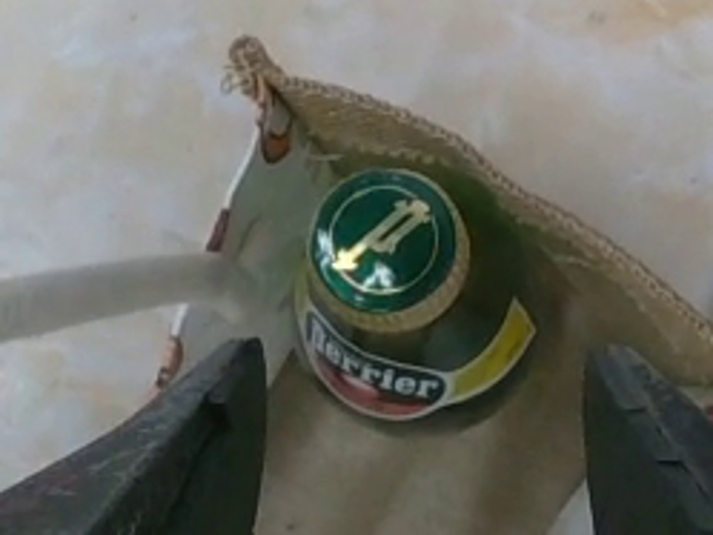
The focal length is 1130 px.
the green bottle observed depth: 199 mm.
